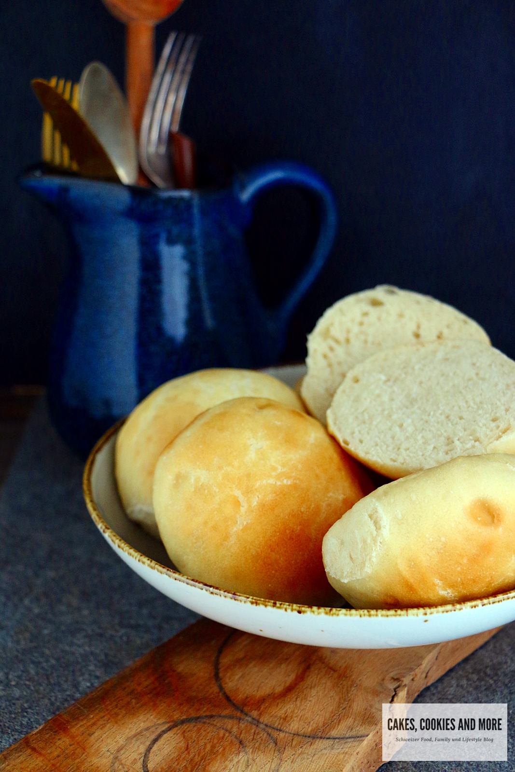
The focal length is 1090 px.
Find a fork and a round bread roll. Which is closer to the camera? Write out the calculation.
Fork: pixel (167, 106), depth ~ 66.1 cm
Round bread roll: pixel (254, 500), depth ~ 48.0 cm
Compare the depths: 48.0 < 66.1
Closer: round bread roll
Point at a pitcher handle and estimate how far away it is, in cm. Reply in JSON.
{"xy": [325, 214], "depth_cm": 66.9}
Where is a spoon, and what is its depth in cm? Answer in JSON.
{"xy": [109, 119], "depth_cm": 62.7}
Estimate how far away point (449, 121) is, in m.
0.664
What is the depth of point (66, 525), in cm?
63.3
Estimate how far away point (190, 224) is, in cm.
61.8
